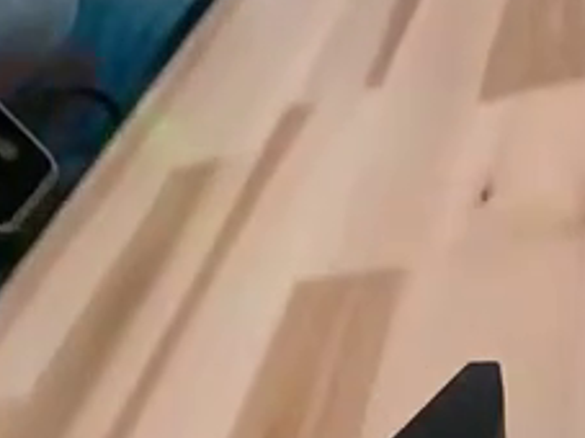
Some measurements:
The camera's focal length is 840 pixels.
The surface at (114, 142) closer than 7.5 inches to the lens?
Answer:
no
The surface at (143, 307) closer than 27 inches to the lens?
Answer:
yes
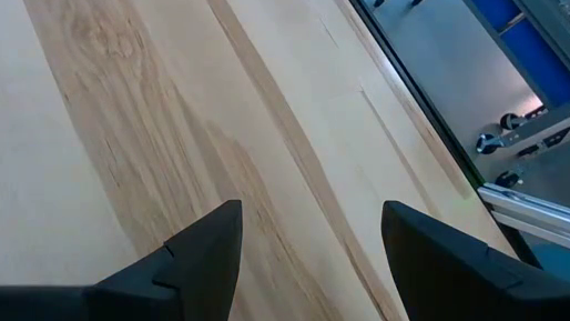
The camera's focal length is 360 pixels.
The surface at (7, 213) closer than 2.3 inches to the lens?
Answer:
no
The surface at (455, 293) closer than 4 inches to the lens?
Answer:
yes
